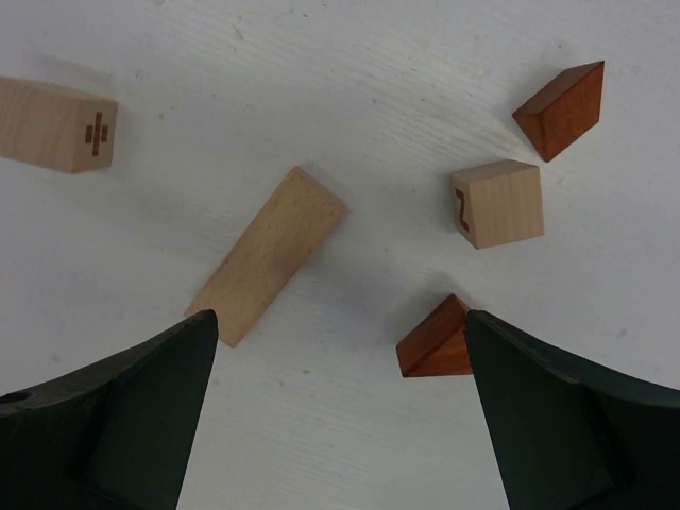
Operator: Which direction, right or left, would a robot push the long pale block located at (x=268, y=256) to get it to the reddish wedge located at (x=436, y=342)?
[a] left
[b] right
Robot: [b]
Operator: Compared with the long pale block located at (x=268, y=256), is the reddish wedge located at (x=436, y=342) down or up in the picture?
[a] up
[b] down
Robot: [b]
